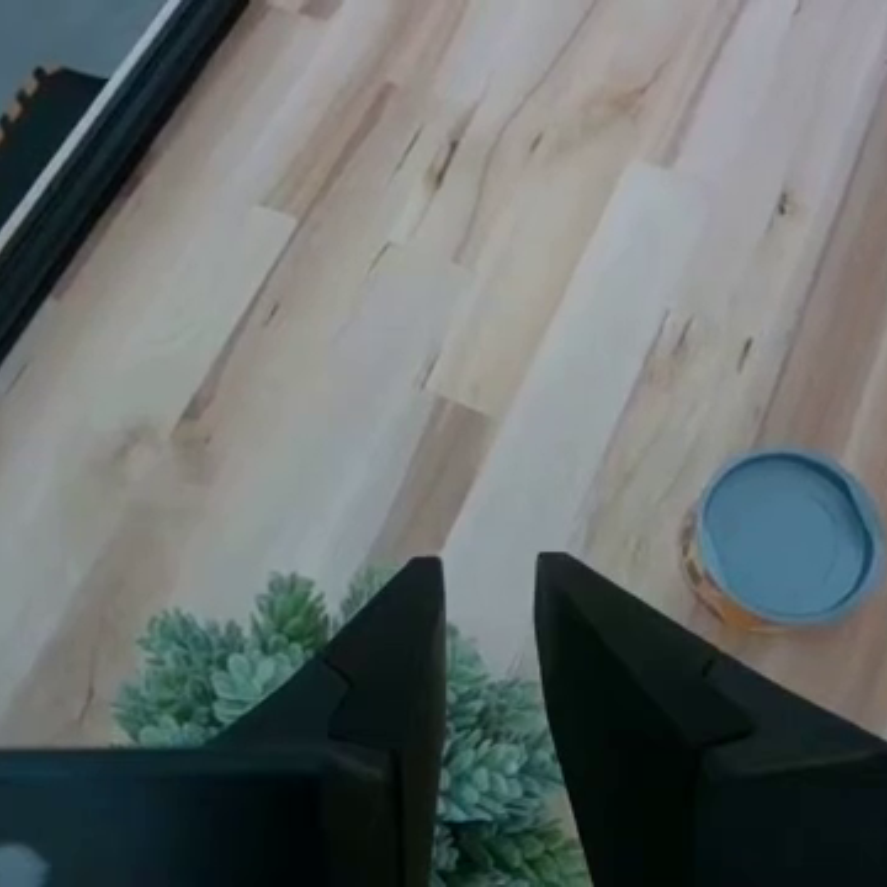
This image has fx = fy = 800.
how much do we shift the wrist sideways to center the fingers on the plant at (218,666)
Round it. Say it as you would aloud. six centimetres left
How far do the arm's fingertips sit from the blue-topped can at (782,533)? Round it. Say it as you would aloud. twenty-two centimetres
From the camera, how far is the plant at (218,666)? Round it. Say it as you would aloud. twenty centimetres
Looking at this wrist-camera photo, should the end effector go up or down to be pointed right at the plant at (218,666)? down
